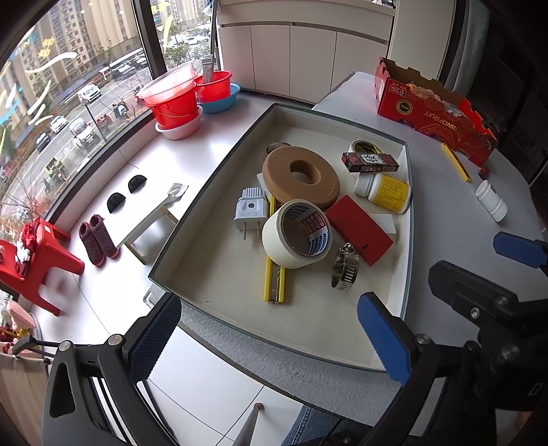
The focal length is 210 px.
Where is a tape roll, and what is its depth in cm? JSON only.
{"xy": [297, 236], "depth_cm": 19.5}
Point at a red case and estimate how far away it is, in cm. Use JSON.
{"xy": [347, 217], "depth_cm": 18.6}
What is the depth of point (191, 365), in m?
0.605
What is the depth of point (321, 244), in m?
0.170
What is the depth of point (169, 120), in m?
1.009
